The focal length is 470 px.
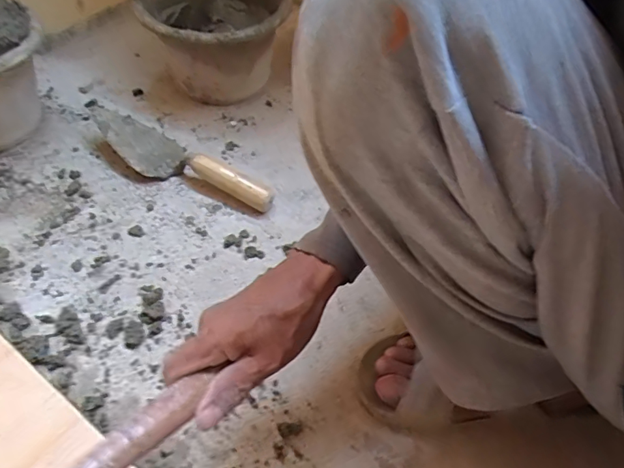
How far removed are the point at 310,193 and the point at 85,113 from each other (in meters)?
0.43

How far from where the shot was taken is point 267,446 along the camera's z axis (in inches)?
18.22

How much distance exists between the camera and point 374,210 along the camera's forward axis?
257 mm

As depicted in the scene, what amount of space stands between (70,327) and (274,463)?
0.892 feet

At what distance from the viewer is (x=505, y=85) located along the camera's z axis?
0.18 m

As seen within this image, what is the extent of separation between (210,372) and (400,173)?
0.21 m

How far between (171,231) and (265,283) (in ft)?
1.00

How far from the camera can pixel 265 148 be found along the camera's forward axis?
2.474 feet

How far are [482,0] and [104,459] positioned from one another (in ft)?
1.01

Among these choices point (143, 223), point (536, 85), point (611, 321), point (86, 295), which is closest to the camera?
point (536, 85)

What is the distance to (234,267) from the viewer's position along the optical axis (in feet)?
1.97

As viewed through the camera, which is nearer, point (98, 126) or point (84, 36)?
point (98, 126)

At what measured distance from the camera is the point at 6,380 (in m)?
0.46

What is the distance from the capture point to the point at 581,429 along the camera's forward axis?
0.48 m

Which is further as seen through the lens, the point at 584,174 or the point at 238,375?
the point at 238,375

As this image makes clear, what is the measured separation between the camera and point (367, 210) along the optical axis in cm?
25.3

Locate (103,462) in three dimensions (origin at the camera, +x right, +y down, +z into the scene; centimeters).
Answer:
(-12.5, 13.6, 28.1)

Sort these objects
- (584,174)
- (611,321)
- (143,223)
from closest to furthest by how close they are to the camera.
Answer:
(584,174), (611,321), (143,223)

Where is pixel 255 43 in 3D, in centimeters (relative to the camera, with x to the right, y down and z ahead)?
(-8.6, -29.3, 72.6)

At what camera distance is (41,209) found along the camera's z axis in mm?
660

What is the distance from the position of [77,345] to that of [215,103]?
45.9 centimetres

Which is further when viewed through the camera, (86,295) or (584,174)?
(86,295)

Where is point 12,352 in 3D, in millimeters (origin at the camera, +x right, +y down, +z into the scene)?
(-307, 122, 482)
